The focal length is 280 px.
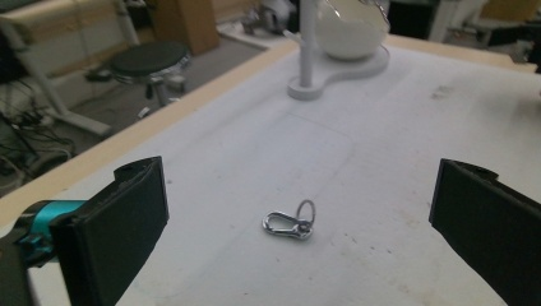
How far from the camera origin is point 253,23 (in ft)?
7.561

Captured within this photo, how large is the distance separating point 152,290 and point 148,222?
7.64 inches

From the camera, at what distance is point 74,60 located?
1.552 metres

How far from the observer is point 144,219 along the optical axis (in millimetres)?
73

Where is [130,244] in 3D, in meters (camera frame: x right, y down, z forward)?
(-0.034, 0.022, 0.067)

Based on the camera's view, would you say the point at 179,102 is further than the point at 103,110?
No

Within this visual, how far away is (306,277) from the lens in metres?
0.232

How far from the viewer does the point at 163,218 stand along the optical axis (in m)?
0.085

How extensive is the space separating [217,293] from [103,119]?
1666mm

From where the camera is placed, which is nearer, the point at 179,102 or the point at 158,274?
the point at 158,274

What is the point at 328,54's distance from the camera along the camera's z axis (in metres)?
0.504

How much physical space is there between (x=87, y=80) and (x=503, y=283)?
204.5 cm

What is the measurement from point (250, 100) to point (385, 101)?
21.0 centimetres

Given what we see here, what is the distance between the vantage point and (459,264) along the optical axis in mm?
233

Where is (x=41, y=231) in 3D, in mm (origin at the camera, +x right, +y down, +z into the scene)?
(-55, 19, 65)

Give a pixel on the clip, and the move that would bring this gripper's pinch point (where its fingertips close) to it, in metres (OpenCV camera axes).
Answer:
[290, 223], offset (0.010, 0.062, 0.159)

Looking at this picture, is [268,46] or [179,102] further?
[268,46]

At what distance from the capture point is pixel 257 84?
0.481 metres
